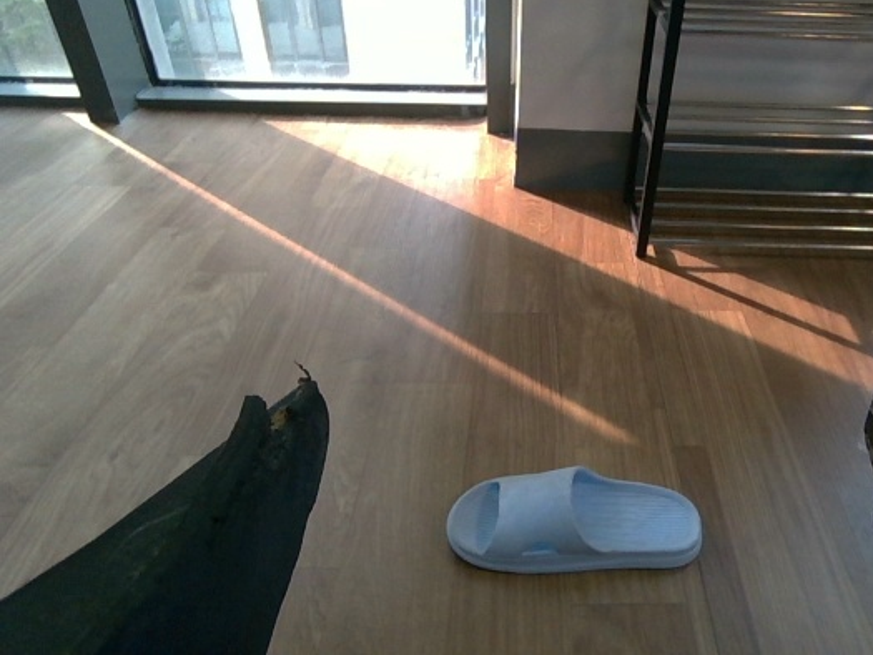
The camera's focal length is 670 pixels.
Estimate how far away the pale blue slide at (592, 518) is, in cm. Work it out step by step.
True span ≈ 24.1 cm
Endpoints: (447, 524), (696, 514)
Span in pixels = sqrt((696 - 447)^2 + (524 - 514)^2) = 249 px
Distance from the camera = focal length * true span / span in pixels = 670 * 24.1 / 249 = 64.8 cm
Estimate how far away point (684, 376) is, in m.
0.82
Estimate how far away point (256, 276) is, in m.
0.99
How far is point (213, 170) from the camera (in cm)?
130.6
